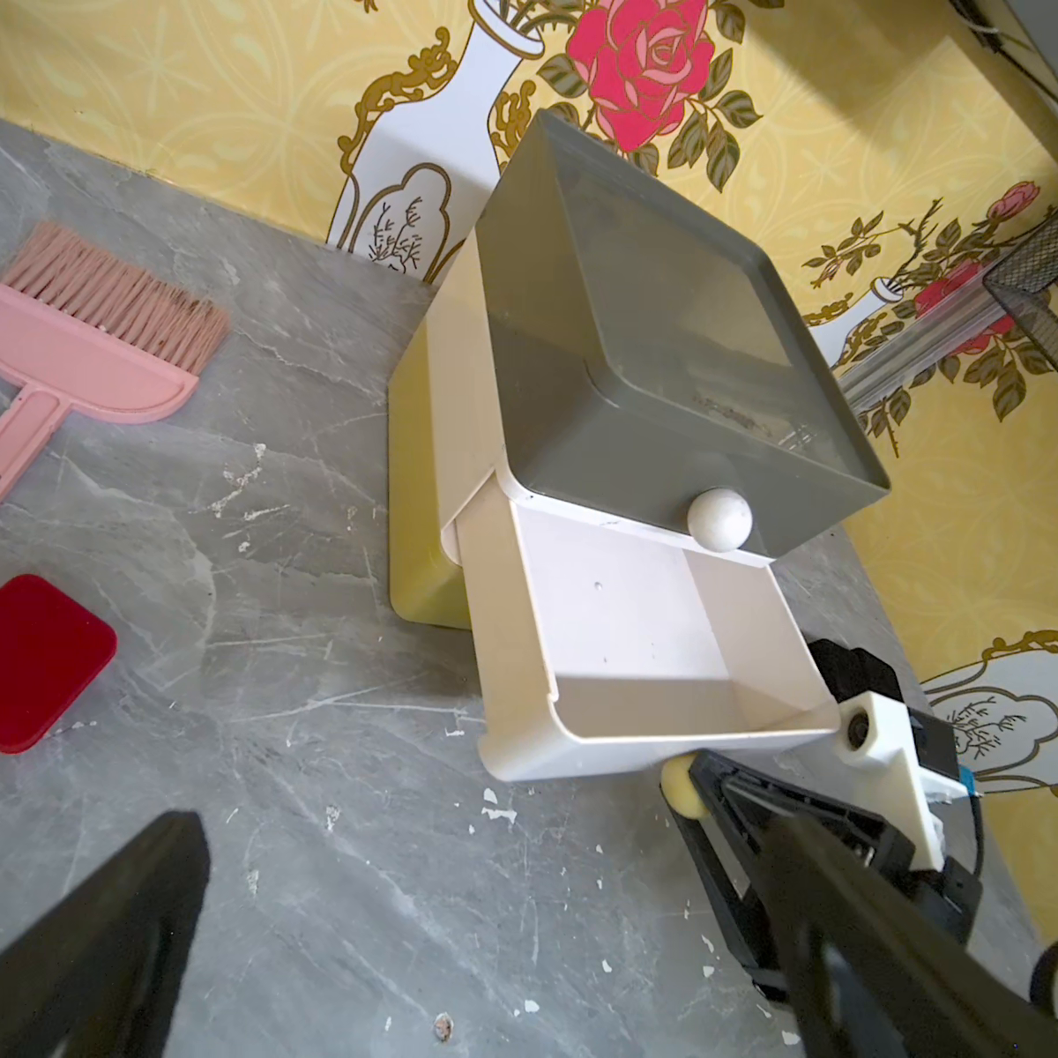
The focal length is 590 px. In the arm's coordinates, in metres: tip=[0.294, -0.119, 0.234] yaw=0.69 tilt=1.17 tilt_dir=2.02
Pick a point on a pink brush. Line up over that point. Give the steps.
Pink brush: at (84, 328)
Where the gripper would land: (211, 927)
Gap right in the image ~ -0.146 m
Gap up in the image ~ 0.279 m
Image right, in the arm's axes = (cos(yaw), sin(yaw)) = (cos(0.69), sin(0.69)) = (0.771, 0.637)
Image up, in the arm's axes = (-sin(yaw), cos(yaw)) = (-0.637, 0.771)
Move = gap right * image right + gap up * image up = -0.146 * (0.771, 0.637) + 0.279 * (-0.637, 0.771) = (-0.290, 0.122) m
New position = tip + move = (0.294, -0.119) + (-0.290, 0.122) = (0.004, 0.003) m
Distance to move = sqrt((-0.290)**2 + 0.122**2) = 0.315 m
Lined up already (within 0.02 m)? 0.315 >= 0.02, so no
